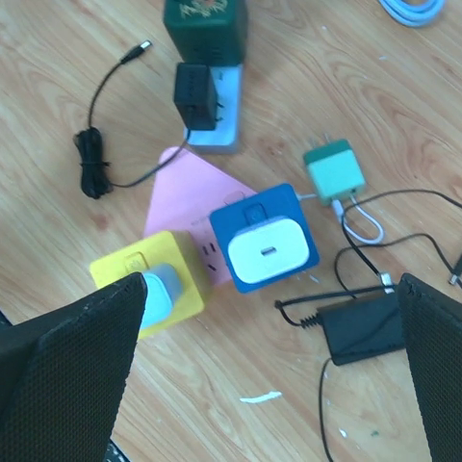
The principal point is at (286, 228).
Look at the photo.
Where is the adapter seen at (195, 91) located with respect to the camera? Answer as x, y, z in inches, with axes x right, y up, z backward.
(-2.7, 4.1, -12.3)
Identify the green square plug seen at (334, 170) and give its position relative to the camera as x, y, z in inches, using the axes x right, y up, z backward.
(1.6, 1.9, -13.6)
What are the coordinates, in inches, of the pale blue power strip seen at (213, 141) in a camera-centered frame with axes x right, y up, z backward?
(-2.5, 2.9, -14.0)
